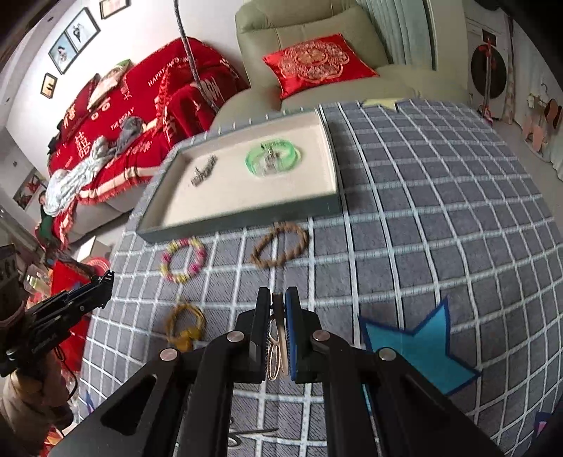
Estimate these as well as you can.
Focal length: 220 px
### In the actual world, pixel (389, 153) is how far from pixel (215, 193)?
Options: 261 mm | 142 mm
261 mm

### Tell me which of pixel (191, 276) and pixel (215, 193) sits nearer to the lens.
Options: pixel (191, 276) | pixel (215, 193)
pixel (191, 276)

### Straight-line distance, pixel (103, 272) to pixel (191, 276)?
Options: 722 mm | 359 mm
722 mm

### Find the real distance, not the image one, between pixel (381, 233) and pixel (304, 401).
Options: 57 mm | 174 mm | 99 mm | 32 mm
174 mm

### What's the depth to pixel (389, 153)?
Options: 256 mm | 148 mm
256 mm

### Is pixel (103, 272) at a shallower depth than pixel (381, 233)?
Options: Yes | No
No

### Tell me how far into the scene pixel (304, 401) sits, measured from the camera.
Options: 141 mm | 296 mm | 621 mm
141 mm

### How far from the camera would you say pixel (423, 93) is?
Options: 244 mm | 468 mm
468 mm

